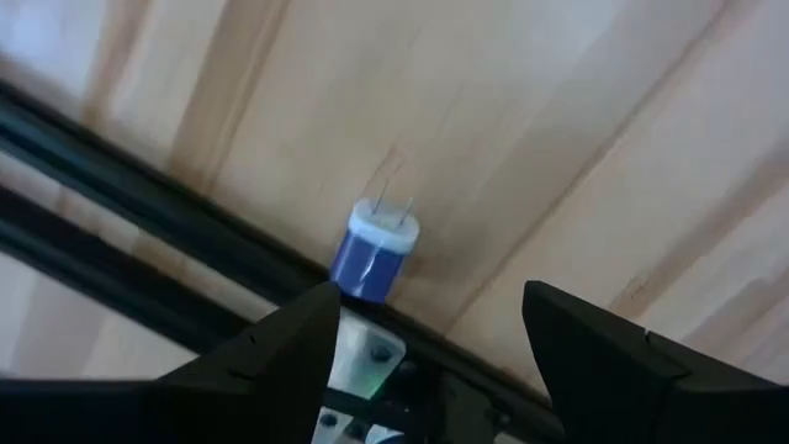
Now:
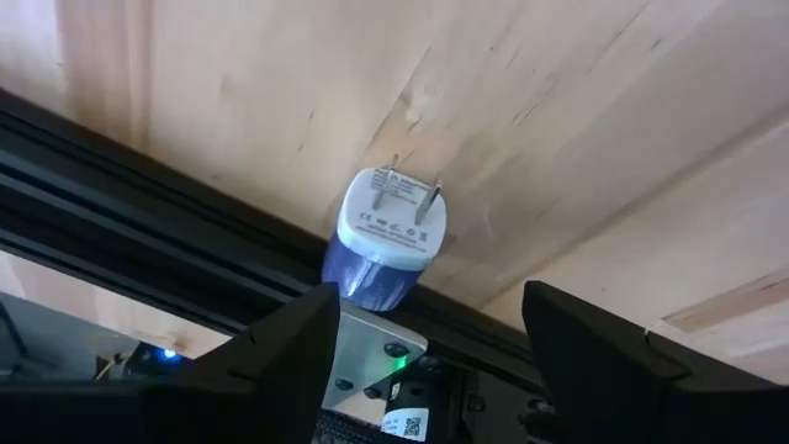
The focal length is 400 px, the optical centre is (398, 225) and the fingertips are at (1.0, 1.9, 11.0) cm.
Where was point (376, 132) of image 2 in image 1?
[375, 172]
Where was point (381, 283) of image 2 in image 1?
[377, 269]
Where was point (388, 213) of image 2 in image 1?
[383, 216]
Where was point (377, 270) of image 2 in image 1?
[375, 255]
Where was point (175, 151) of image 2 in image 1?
[231, 194]
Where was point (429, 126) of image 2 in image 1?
[408, 167]
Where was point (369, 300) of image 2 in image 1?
[367, 289]
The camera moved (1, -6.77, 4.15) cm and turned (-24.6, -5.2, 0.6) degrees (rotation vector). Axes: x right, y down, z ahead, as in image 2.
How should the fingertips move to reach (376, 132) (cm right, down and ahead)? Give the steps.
Same point in image 1: (375, 172)
Lens distortion: small
Corrected for the turn = (375, 172) rotated by (24.6, 5.2, -0.6) degrees = (409, -26)
Parallax in y = -26 - 132 = -158 px
Pixels from centre = -26 - 225 = -251 px
Depth = (focal length * move down - pixels from centre * move ahead) / parallax = (400 * (-6.77) - (-251) * 4.15) / (-158) = (-2708 - (-1041.65)) / (-158) = -1666.35 / (-158) = 10.5 cm
Right of the camera = (x - centre x) * depth / focal length = (376 - 398) * 10.5 / 400 = -0.6 cm
Down from the camera = (y - centre y) * depth / focal length = (132 - 225) * 10.5 / 400 = -2.4 cm
Offset = (right, down, depth) - fingertips = (-0.6, -2.4, 10.5) - (1.0, 1.9, 11.0) = (-1.6, -4.3, -0.5) cm
Would closing now pinch that exact spot? no
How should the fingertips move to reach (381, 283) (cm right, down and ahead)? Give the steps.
Same point in image 1: (377, 269)
Lens distortion: small
Corrected for the turn = (377, 269) rotated by (24.6, 5.2, -0.6) degrees = (413, 92)
Parallax in y = 92 - 283 = -191 px
Pixels from centre = 92 - 225 = -133 px
Depth = (focal length * move down - pixels from centre * move ahead) / parallax = (400 * (-6.77) - (-133) * 4.15) / (-191) = (-2708 - (-551.95)) / (-191) = -2156.05 / (-191) = 11.3 cm
Right of the camera = (x - centre x) * depth / focal length = (381 - 398) * 11.3 / 400 = -0.5 cm
Down from the camera = (y - centre y) * depth / focal length = (283 - 225) * 11.3 / 400 = 1.6 cm
Offset = (right, down, depth) - fingertips = (-0.5, 1.6, 11.3) - (1.0, 1.9, 11.0) = (-1.5, -0.3, 0.3) cm
Would closing now pinch that exact spot? yes
